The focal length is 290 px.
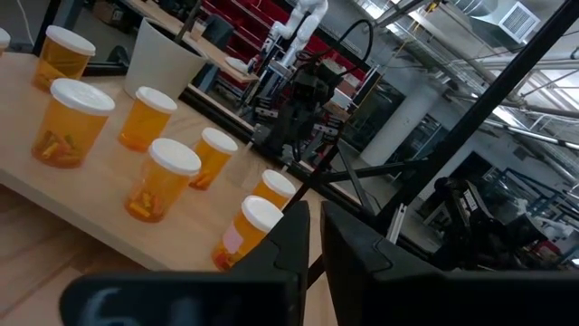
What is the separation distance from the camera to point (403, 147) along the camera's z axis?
179.67 inches

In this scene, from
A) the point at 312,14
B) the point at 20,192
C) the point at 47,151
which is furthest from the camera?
the point at 312,14

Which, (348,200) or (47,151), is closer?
(47,151)

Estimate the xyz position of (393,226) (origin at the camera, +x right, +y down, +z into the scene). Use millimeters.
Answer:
(270, 161, 770)

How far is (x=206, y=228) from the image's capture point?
0.31m

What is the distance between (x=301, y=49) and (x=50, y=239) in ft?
8.31

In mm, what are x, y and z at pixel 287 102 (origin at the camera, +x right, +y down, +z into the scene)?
(-8, -125, 582)

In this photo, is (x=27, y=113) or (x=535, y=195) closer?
(x=27, y=113)

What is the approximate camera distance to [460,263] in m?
0.84

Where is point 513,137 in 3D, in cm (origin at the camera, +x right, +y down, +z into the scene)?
(328.8, -42.1, 429.2)

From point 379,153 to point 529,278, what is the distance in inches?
189.81

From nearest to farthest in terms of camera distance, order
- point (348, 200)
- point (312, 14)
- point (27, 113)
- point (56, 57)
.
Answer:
point (27, 113), point (56, 57), point (348, 200), point (312, 14)

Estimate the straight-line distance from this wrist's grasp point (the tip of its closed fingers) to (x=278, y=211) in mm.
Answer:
177

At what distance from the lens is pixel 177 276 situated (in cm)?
3.4

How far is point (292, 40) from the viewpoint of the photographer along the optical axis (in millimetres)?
2531

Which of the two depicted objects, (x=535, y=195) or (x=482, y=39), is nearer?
(x=482, y=39)

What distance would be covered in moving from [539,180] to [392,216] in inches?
187.72

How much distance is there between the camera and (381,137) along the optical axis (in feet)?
15.12

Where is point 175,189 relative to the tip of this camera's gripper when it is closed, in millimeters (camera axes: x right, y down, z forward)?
(-111, 2, 145)

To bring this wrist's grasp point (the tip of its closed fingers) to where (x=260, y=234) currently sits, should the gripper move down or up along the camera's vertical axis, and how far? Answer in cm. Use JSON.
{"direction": "down", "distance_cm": 4.0}

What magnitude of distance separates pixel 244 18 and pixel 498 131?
3942 mm

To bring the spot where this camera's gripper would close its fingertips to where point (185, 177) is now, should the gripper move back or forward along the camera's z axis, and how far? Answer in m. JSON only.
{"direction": "forward", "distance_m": 0.139}

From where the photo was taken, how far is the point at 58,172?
9.68 inches

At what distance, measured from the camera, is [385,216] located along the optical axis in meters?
0.82

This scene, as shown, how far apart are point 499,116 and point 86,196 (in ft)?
17.29

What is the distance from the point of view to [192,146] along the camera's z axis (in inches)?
21.73

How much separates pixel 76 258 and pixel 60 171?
0.07m
